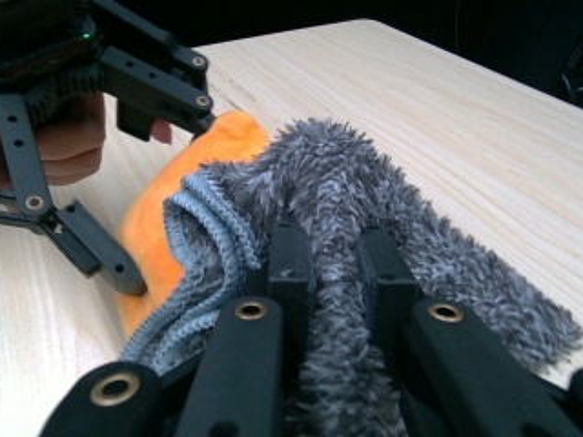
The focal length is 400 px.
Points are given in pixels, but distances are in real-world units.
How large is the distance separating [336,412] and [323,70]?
476 millimetres

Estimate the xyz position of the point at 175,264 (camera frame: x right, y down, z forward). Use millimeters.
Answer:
(-32, 13, 110)

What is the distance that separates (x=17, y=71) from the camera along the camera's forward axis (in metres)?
0.142

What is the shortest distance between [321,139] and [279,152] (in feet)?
0.044

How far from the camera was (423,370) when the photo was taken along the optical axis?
63mm

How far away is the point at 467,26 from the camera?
1.337 m

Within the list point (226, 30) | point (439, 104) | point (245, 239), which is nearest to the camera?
point (245, 239)

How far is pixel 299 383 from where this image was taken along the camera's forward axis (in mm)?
72

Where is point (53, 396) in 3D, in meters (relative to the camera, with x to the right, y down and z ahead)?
(-0.115, 0.086, 0.189)

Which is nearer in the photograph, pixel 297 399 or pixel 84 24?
pixel 297 399

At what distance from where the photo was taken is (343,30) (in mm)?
608

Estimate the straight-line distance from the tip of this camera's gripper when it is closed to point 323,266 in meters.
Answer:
0.025

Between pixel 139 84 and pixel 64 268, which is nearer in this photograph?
pixel 139 84

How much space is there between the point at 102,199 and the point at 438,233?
26.4 cm

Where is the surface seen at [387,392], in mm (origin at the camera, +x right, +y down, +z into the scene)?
(18, 32, 74)

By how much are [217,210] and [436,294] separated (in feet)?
0.186

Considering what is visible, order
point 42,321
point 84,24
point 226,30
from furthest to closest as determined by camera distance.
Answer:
point 226,30, point 42,321, point 84,24

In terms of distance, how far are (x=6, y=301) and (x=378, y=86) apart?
0.410 m

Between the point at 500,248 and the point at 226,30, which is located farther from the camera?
the point at 226,30

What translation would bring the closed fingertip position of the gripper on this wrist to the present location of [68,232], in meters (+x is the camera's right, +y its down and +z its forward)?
(-0.084, -0.002, 0.022)

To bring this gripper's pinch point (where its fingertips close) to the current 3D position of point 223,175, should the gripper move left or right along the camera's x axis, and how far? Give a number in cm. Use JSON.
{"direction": "left", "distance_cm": 2.7}

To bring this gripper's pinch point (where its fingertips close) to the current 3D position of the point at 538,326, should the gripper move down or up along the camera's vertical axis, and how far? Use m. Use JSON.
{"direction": "down", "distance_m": 0.018}

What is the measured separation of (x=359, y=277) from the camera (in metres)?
0.086

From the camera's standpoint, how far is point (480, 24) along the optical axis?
4.318 ft

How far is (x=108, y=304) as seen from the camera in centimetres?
22.8

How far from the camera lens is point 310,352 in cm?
7.6

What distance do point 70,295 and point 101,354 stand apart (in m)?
0.047
